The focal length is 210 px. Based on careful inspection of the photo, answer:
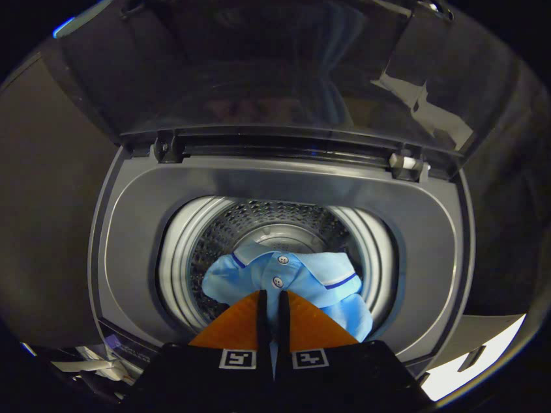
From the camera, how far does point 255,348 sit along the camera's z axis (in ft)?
0.236

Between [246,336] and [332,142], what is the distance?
0.708 feet

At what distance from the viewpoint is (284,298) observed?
0.412ft

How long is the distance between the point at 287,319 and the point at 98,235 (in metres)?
0.227

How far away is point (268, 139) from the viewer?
0.724 feet

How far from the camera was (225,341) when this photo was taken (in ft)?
0.250

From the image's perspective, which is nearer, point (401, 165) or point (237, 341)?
point (237, 341)

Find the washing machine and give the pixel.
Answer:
(427,240)

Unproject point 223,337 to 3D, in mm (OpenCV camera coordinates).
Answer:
(-25, 72, 79)

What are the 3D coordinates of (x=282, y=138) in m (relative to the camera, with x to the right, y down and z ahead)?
(0.008, -0.085, 0.218)

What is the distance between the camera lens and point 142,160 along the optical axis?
21.7 centimetres

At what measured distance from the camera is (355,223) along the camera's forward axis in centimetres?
25.6

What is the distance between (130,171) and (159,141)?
0.187 ft

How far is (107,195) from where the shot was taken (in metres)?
0.195

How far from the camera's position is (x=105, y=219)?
186mm

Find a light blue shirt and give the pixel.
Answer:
[303, 275]

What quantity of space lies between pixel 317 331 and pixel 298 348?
0.017m
